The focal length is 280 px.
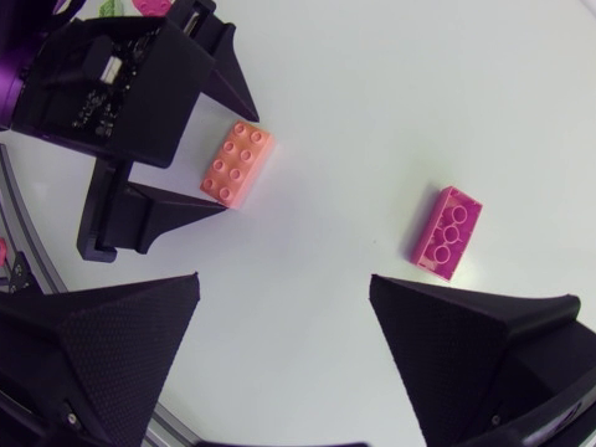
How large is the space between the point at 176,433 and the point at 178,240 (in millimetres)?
212

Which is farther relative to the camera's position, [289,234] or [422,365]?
[289,234]

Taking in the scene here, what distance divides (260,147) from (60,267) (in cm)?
29.1

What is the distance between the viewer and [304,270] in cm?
21.6

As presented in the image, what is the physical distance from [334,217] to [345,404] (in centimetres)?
16.3

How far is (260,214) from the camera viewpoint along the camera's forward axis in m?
0.22

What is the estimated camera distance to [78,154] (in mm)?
252

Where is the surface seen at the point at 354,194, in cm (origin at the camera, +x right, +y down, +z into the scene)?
(4.3, -2.2, 21.3)

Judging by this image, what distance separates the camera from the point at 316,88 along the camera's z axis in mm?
218

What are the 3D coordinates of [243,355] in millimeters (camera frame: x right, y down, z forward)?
(-45, 114, 221)

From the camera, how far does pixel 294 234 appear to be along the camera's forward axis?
218 millimetres

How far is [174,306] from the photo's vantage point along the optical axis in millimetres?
88

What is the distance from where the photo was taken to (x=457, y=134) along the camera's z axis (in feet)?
0.66

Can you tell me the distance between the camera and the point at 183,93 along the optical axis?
0.10 meters

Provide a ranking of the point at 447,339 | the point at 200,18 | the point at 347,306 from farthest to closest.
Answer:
the point at 347,306 > the point at 200,18 > the point at 447,339

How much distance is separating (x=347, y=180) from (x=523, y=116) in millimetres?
194

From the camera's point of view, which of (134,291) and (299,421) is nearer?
(134,291)

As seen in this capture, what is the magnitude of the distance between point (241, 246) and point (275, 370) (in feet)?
0.36

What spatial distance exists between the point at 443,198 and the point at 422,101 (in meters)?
0.09

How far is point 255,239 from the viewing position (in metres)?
0.22

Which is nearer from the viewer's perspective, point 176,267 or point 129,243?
point 129,243

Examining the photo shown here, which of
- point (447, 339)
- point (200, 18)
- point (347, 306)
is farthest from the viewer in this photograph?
point (347, 306)

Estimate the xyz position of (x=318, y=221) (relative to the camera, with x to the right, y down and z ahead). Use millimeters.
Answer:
(16, -1, 216)
